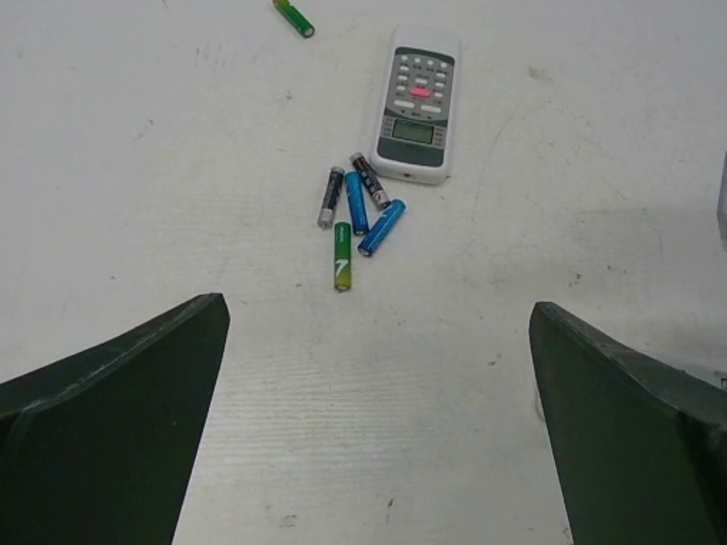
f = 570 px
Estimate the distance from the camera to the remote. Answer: 382 millimeters.
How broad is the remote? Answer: 53 millimeters.
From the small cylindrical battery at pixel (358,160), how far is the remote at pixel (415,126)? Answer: 46 millimeters.
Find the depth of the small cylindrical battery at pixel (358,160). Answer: 374 millimeters.
